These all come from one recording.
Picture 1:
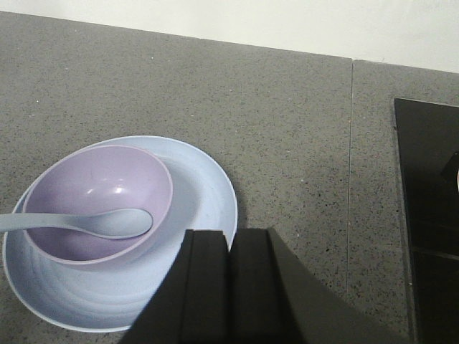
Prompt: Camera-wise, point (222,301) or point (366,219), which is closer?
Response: Point (222,301) is closest.

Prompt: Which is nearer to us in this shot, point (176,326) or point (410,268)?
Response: Point (176,326), I think.

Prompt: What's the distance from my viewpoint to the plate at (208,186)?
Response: It's about 397 mm away.

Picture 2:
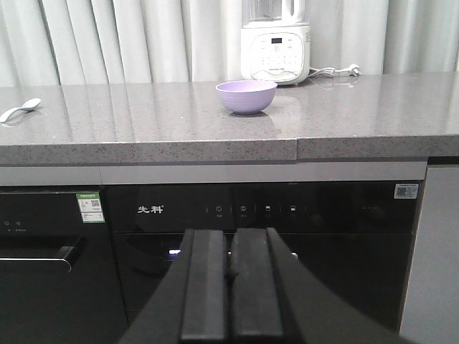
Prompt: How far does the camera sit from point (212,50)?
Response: Point (212,50) sits about 1198 mm away.

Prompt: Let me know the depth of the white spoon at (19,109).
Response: Estimated at 873 mm.

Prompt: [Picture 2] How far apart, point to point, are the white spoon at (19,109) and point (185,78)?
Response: 538 mm or so.

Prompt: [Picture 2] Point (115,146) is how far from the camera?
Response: About 646 mm from the camera.

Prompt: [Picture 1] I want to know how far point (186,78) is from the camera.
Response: 569 mm or so.

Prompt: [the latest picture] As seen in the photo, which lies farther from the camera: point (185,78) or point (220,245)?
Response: Point (185,78) is farther.

